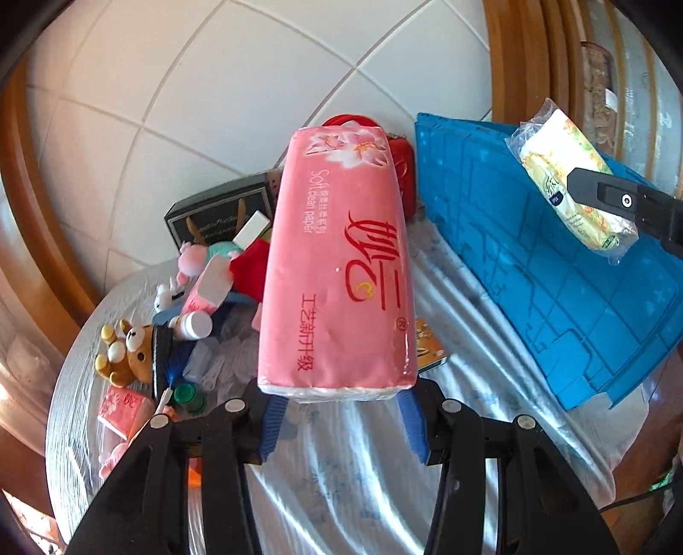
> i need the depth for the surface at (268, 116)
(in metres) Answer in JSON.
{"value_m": 0.560}
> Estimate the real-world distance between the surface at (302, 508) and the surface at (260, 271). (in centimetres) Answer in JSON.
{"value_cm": 34.5}
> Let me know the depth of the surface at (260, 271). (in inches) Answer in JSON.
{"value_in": 15.6}
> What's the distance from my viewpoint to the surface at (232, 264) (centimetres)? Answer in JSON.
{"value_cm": 39.0}
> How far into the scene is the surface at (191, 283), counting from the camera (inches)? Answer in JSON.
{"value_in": 20.6}
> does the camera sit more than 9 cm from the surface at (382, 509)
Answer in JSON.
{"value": true}
